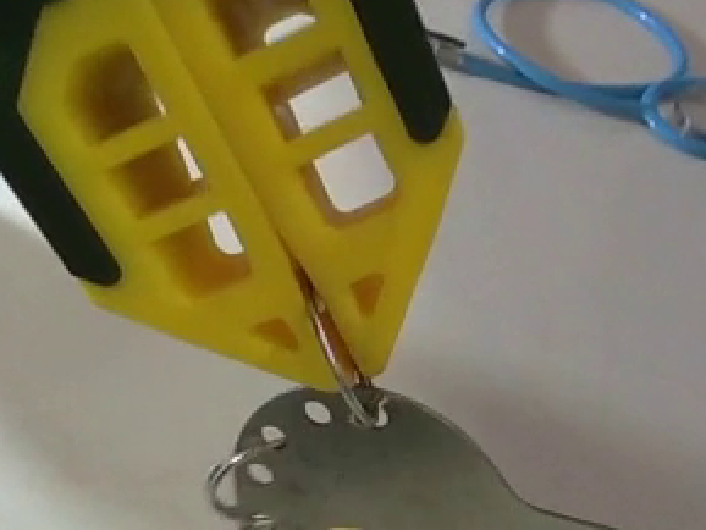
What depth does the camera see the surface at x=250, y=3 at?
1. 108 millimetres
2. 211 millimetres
1
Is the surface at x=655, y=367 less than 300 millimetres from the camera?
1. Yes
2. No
2
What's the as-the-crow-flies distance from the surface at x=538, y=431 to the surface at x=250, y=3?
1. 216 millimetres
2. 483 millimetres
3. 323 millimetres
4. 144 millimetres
3
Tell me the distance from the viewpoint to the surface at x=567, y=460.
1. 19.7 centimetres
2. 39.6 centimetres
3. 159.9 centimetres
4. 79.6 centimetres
2
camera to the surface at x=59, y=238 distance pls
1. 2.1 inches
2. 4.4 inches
2
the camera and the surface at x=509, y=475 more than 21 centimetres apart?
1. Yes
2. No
1
